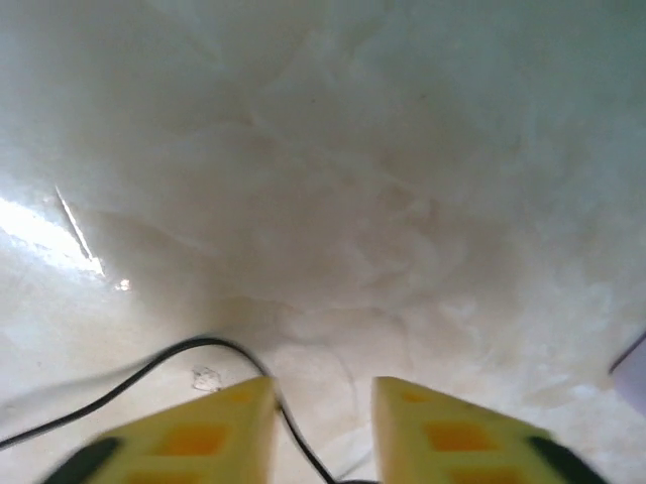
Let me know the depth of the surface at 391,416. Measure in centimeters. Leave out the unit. 7.2
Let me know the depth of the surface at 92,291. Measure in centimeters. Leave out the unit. 8.3
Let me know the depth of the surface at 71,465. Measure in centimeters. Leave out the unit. 5.8
